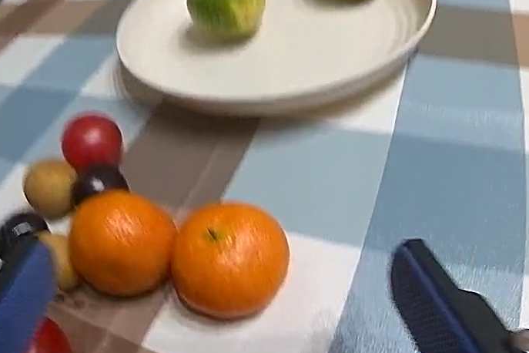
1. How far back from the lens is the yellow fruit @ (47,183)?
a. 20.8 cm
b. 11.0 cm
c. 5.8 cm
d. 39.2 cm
a.
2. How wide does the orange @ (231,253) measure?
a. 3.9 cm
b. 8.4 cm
a.
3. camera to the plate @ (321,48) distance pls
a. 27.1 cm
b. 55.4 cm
a.
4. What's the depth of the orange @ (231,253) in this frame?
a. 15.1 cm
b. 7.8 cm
a.
